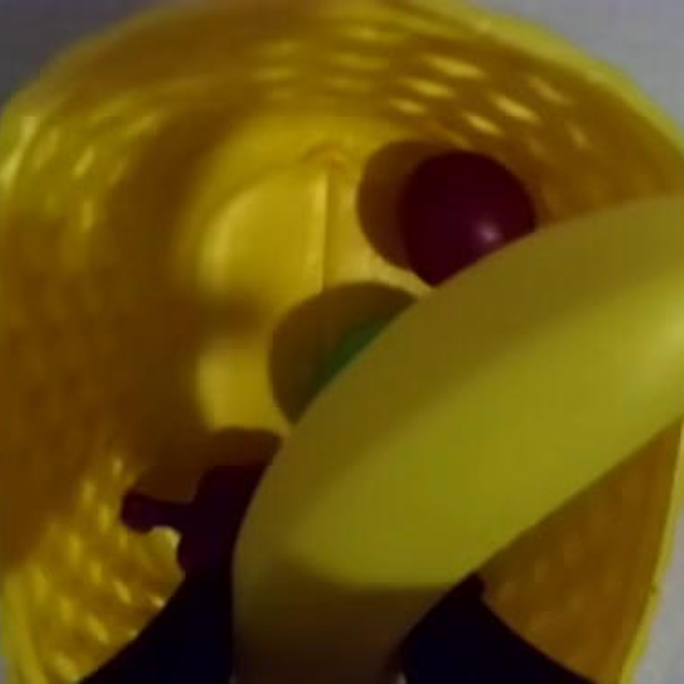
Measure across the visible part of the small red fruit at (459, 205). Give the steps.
Real size ~ 4.3 cm
Edges: (400, 239), (513, 175)
Size in the image = sqrt((513 - 400)**2 + (239 - 175)**2) = 130 px
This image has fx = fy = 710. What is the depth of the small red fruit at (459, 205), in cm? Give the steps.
Distance from the camera = focal length * real size / size in the image = 710 * 4.3 / 130 = 23.5 cm
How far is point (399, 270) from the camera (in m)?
0.24
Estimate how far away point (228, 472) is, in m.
0.25
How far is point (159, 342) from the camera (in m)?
0.24
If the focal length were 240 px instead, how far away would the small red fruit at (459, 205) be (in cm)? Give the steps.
Distance from the camera = focal length * real size / size in the image = 240 * 4.3 / 130 = 7.9 cm
